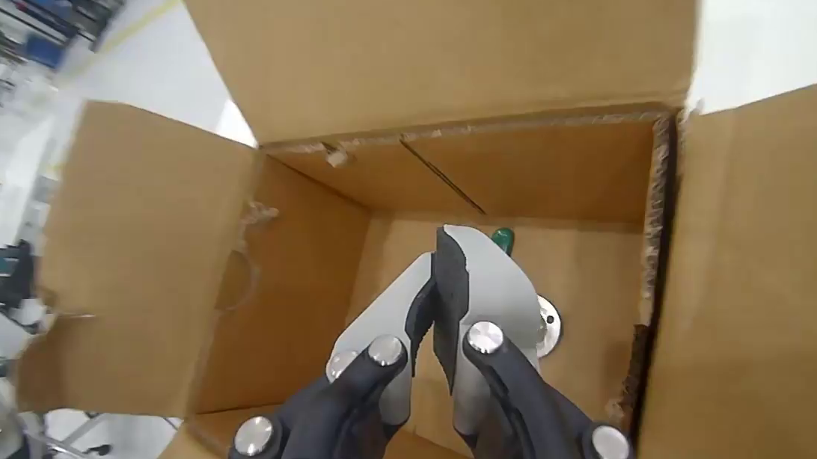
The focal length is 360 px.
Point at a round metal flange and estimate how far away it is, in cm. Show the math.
Position in the image: (551, 327)
Endpoints: (548, 353), (550, 302)
Size in pixels = √((550 − 548)² + (353 − 302)²) = 51 px
Actual size ≈ 4.1 cm
Distance from the camera = focal length × actual size ÷ size in pixels = 360 × 4.1 ÷ 51 = 28.9 cm
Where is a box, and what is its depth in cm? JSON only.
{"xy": [458, 48], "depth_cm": 18.4}
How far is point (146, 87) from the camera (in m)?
2.684
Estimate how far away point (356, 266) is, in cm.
41.6
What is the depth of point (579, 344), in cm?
28.8
